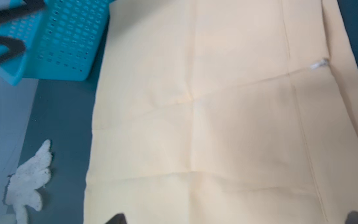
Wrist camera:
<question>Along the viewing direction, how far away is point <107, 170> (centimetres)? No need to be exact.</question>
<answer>About 37 centimetres.</answer>
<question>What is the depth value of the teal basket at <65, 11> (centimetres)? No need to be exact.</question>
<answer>I'd estimate 42 centimetres.</answer>
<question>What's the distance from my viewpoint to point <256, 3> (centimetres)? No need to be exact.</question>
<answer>Roughly 22 centimetres.</answer>
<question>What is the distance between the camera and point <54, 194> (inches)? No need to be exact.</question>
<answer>About 19 inches from the camera.</answer>
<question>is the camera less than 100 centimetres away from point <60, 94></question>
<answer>yes</answer>
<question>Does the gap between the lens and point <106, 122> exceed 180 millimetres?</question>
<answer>yes</answer>
